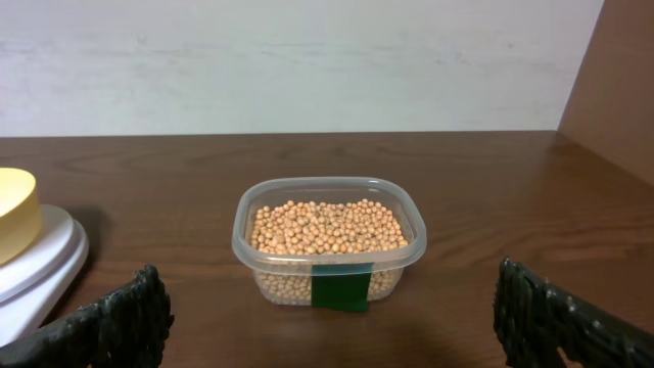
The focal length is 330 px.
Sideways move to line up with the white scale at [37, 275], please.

23.6 centimetres to the left

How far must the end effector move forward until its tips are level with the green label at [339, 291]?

14.0 centimetres

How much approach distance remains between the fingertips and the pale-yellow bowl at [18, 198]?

17.2 centimetres

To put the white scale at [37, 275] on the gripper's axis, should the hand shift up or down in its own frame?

Down

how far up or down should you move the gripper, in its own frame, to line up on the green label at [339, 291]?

12.5 centimetres down

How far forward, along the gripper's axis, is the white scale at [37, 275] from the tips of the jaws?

14.0 centimetres

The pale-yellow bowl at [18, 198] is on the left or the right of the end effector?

Left

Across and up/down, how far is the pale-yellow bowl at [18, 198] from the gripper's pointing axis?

25.8 centimetres to the left, 5.6 centimetres down

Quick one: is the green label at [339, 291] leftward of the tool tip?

No

